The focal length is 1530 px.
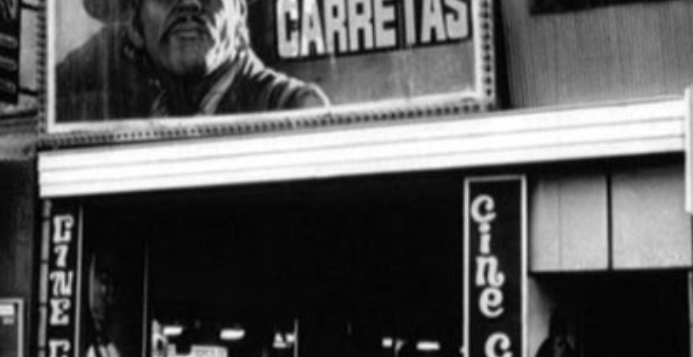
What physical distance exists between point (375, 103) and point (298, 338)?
11.6 ft

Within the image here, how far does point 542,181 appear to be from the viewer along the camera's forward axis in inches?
562

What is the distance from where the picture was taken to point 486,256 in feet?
47.0

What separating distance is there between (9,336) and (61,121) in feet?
8.06

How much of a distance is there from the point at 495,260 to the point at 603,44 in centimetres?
224

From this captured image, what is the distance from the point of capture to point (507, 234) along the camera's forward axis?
1431cm

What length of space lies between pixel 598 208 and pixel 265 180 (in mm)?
3397

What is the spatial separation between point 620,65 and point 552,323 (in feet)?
8.09

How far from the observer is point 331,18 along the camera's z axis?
15281mm

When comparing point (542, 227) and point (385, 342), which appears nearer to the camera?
point (542, 227)

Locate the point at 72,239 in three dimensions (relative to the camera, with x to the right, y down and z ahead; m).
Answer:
(-2.98, 0.66, 16.63)

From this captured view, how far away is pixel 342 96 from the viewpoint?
15228 mm

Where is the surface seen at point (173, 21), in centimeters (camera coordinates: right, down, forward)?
(-184, -166, 1619)

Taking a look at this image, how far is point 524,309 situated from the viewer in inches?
555

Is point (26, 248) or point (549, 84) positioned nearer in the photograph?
point (549, 84)

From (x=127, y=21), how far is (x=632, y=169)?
230 inches

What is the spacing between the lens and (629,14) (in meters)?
13.8

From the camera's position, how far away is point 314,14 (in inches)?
605

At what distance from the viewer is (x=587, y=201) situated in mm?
14068

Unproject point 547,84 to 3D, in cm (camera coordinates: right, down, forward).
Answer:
(189, -88, 1432)
